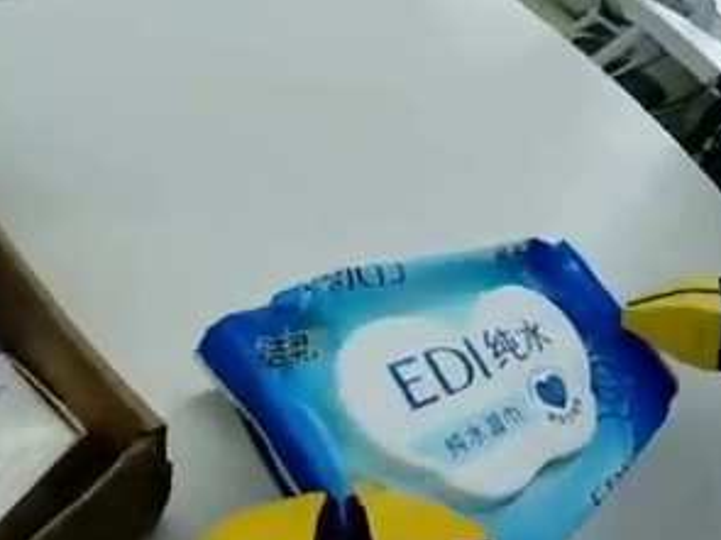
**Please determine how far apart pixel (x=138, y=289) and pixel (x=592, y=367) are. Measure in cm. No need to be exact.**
approx 18 centimetres

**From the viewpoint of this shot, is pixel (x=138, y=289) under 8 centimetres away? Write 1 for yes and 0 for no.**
0

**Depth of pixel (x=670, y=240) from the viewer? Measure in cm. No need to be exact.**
Close to 36 centimetres.

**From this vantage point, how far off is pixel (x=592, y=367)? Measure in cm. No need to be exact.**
Looks like 19 centimetres.

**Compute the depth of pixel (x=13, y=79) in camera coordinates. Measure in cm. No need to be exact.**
I'd estimate 23 centimetres.

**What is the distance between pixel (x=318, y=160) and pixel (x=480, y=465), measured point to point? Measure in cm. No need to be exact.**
18 centimetres

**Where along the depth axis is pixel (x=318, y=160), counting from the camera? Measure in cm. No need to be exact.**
27 centimetres, roughly.

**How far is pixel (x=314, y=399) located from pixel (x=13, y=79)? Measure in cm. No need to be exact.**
Estimated: 24 centimetres.

